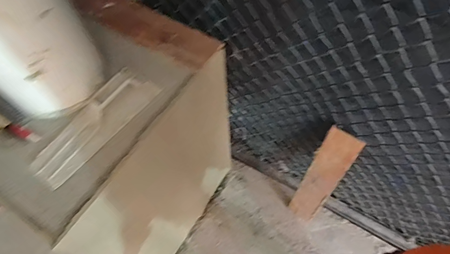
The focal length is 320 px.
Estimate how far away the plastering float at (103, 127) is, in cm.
66.6
